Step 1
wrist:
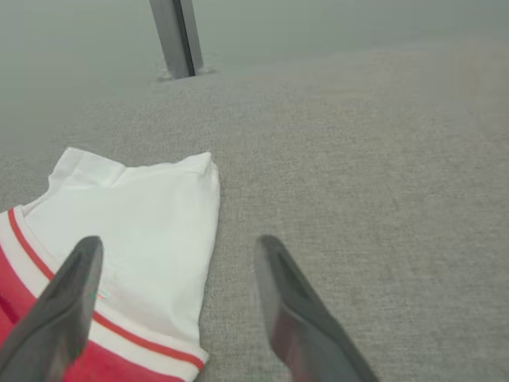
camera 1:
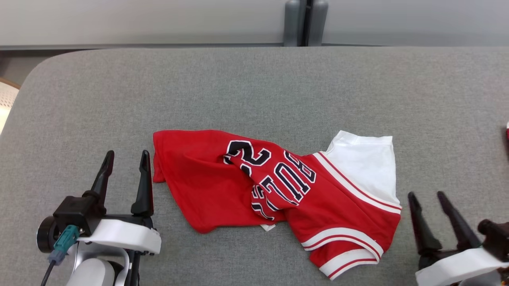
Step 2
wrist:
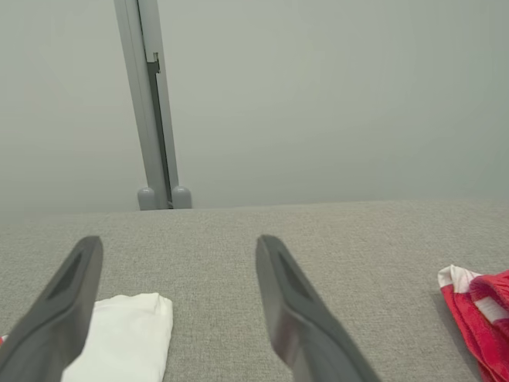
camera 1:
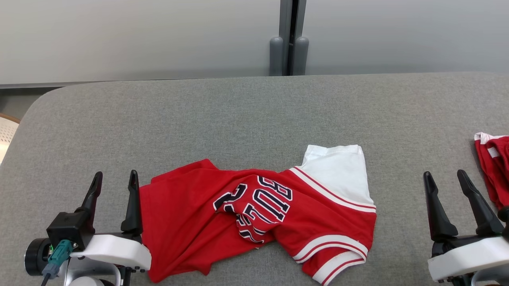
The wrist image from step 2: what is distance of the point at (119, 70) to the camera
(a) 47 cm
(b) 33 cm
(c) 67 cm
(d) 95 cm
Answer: (c) 67 cm
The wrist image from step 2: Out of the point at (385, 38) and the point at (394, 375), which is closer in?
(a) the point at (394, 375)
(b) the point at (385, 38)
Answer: (a) the point at (394, 375)
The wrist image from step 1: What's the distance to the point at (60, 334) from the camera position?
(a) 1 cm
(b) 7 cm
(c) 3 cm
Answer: (b) 7 cm
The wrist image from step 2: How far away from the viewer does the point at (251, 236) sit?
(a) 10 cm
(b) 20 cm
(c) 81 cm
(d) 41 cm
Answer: (d) 41 cm
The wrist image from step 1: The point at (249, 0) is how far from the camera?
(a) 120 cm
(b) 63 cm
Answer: (b) 63 cm
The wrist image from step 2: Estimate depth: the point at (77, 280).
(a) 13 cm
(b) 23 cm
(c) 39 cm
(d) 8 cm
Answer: (d) 8 cm
